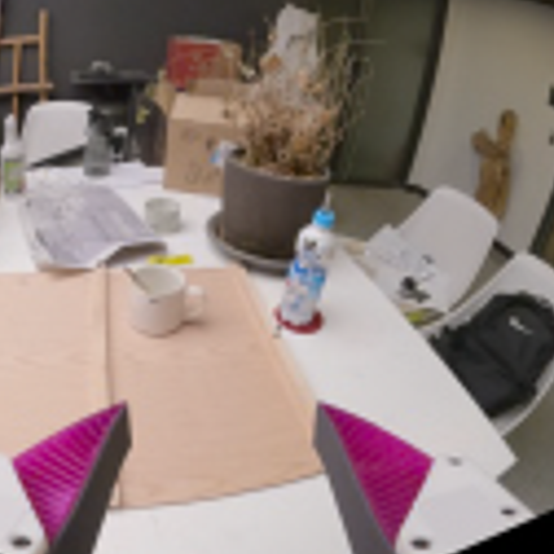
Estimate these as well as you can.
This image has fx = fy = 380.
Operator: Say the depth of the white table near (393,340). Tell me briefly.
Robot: Approximately 0.70 m.
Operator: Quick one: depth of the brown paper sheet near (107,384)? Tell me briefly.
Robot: I'd say 0.46 m.
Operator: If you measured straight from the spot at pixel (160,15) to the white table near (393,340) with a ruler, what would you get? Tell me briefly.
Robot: Estimated: 2.53 m.
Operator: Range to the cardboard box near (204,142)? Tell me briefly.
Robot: It's about 0.98 m away.
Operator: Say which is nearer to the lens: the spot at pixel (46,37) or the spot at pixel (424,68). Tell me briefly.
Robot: It looks like the spot at pixel (46,37) is nearer.
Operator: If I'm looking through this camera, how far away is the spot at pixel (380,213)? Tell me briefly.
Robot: That's 3.52 m.
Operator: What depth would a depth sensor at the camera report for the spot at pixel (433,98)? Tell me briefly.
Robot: It's 3.80 m away.
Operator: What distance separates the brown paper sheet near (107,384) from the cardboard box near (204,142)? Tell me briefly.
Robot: Roughly 0.73 m in a straight line.
